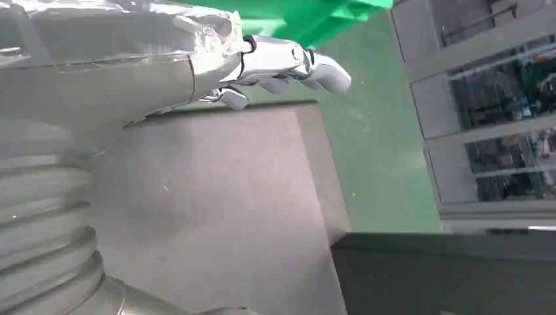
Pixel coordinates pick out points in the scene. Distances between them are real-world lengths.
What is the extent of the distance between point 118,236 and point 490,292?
0.804 ft

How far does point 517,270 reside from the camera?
0.594 ft

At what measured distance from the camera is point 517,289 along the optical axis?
7.19 inches

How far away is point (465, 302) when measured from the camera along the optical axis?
206 millimetres

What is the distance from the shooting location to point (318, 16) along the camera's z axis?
27.0 centimetres

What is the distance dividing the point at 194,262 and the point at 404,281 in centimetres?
17.4

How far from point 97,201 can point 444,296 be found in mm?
250

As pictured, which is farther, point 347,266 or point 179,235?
point 347,266

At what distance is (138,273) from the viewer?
159mm

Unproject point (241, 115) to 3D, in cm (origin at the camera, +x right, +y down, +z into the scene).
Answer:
(-3.5, -3.7, 23.7)

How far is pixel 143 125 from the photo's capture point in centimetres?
17.7

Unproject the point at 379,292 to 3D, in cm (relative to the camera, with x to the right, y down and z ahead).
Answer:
(8.9, 12.2, 25.5)

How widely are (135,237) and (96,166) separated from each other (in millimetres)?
45

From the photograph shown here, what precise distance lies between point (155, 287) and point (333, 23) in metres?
0.30

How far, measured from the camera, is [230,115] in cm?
22.9

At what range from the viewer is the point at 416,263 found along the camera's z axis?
8.91 inches

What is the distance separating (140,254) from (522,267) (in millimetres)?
238

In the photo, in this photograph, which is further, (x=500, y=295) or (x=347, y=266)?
(x=347, y=266)

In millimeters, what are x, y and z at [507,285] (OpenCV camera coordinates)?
(151, 85, 187)

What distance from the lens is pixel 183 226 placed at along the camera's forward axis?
0.18 metres

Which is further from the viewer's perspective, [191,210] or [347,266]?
[347,266]
